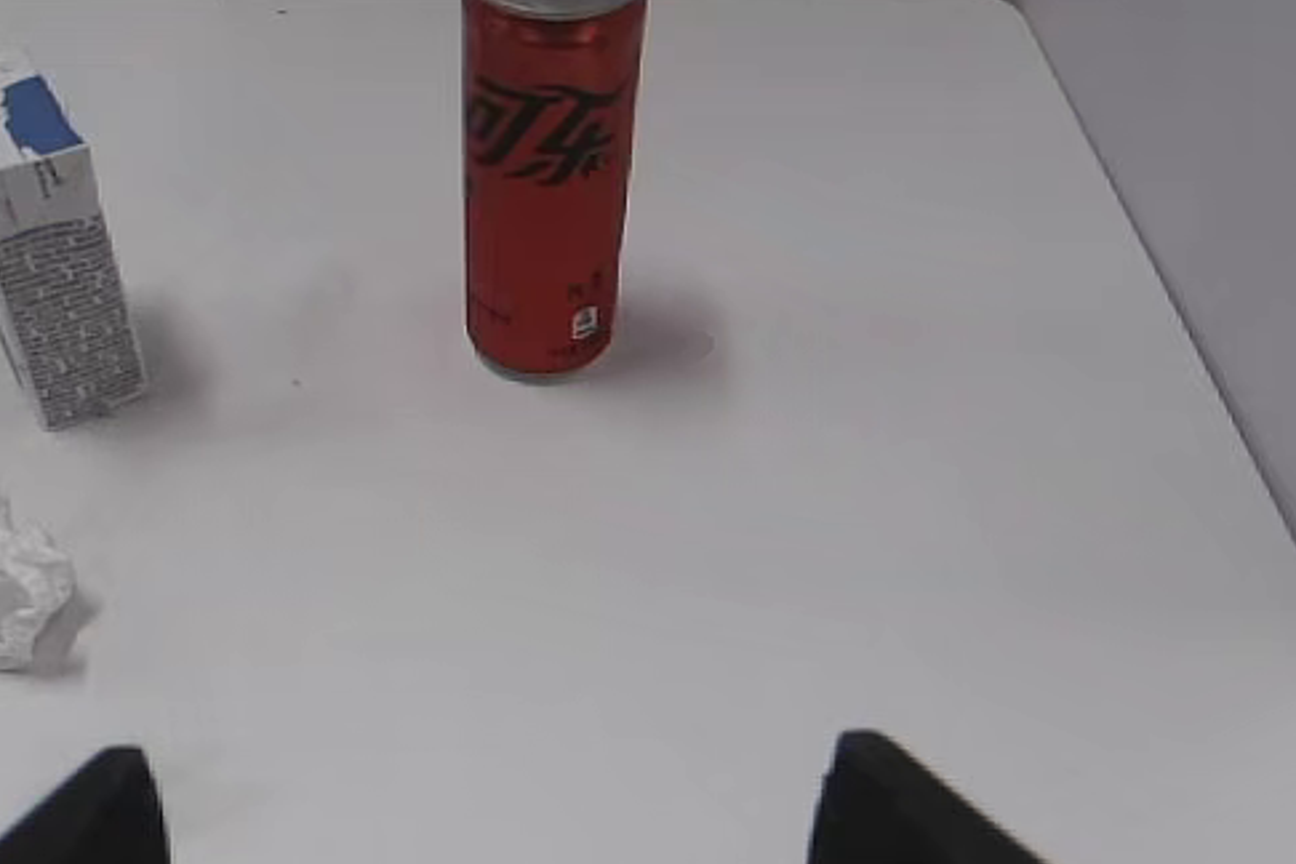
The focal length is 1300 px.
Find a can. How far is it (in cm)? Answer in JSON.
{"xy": [553, 177], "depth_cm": 41.0}
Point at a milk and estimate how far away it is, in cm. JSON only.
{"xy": [33, 236], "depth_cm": 40.4}
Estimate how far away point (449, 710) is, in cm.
39.2
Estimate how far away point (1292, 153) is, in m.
0.454
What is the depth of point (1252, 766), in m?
0.388
